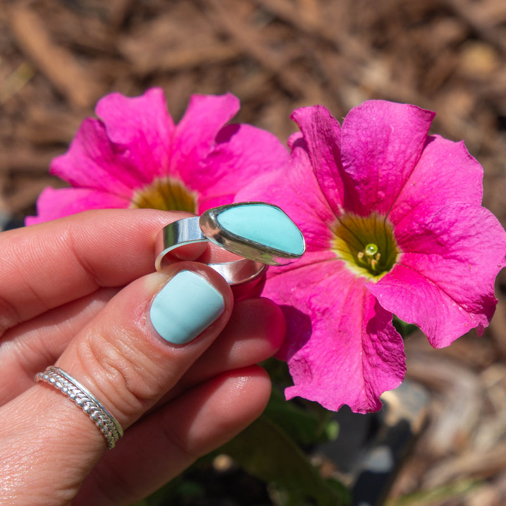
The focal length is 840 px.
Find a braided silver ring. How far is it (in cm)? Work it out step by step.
Pixel: (83, 402)
Endpoints: (47, 368), (122, 436)
Size in the image = √((122 - 47)² + (436 - 368)²) = 101 px
Real size ≈ 2.0 cm
Depth = focal length · real size / size in the image = 840 · 2.0 / 101 = 16.6 cm
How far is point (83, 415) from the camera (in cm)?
16.2
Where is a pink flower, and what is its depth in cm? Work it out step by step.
Pixel: (159, 156)
Endpoints: (53, 173), (275, 139)
Size in the image = √((275 - 53)² + (173 - 139)²) = 225 px
Real size ≈ 5.2 cm
Depth = focal length · real size / size in the image = 840 · 5.2 / 225 = 19.4 cm
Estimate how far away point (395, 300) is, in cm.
15.1
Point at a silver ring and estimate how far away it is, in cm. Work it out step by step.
Pixel: (237, 238)
Endpoints: (156, 238), (303, 238)
Size in the image = 303 - 156 = 147 px
Real size ≈ 2.6 cm
Depth = focal length · real size / size in the image = 840 · 2.6 / 147 = 14.9 cm
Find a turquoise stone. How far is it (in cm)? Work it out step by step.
Pixel: (263, 226)
Endpoints: (221, 212), (303, 241)
Size in the image = √((303 - 221)² + (241 - 212)²) = 87 px
Real size ≈ 1.5 cm
Depth = focal length · real size / size in the image = 840 · 1.5 / 87 = 14.5 cm
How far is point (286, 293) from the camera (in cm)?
16.6
